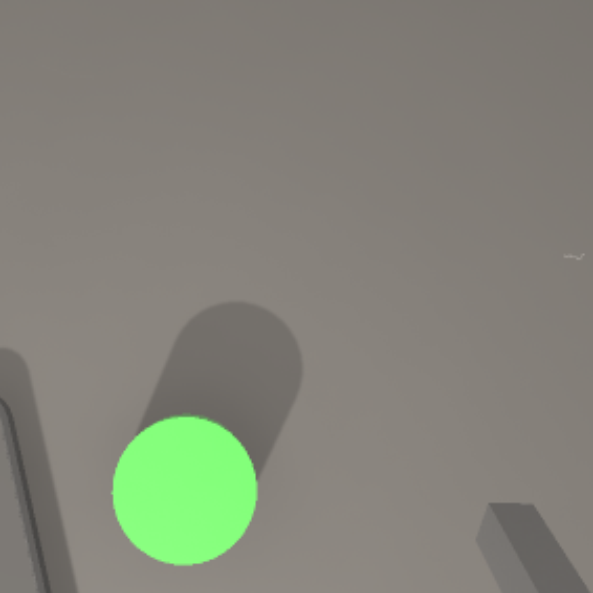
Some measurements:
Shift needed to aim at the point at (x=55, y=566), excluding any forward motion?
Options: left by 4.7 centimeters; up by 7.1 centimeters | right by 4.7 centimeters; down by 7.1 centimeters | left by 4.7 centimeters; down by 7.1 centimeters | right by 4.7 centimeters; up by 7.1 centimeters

left by 4.7 centimeters; down by 7.1 centimeters

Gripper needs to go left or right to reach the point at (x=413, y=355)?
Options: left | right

right

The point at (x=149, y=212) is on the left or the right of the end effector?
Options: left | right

left

